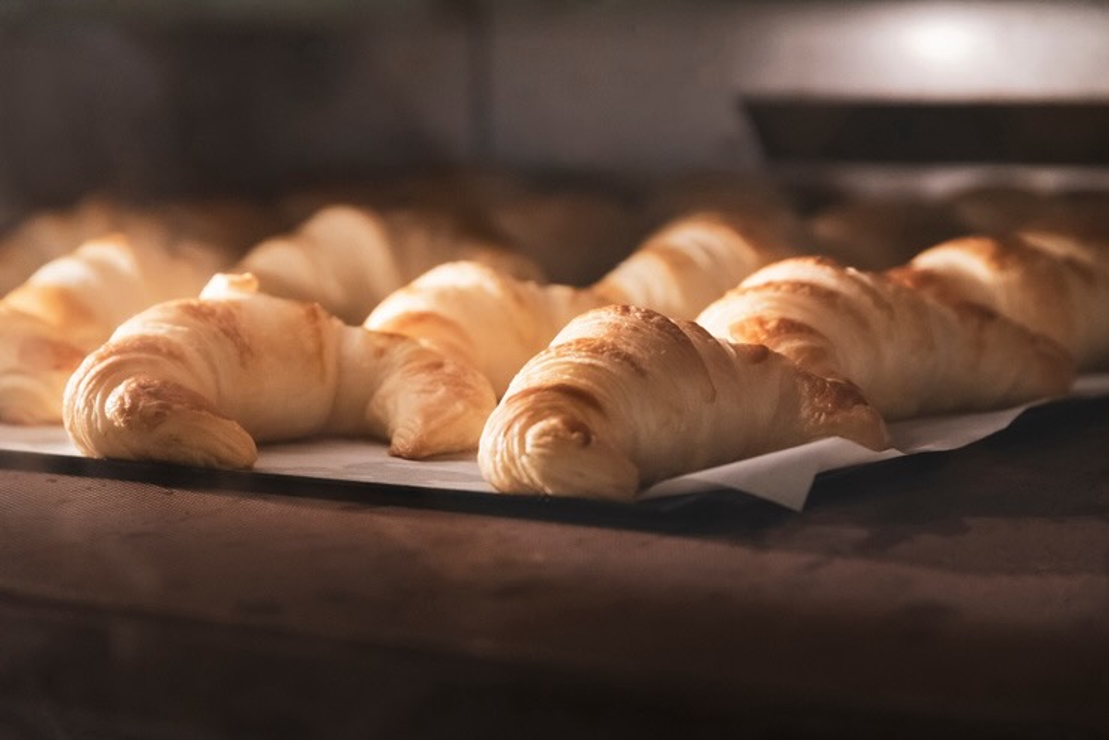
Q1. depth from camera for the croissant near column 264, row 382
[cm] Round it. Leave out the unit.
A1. 73

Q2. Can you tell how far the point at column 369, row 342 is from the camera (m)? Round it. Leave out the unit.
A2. 0.76

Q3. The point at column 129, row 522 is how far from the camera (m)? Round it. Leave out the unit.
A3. 0.64

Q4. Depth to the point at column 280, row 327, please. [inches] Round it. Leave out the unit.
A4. 29

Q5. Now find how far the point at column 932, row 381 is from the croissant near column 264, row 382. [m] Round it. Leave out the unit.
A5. 0.22

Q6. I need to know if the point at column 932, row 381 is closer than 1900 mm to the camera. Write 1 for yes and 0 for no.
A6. 1

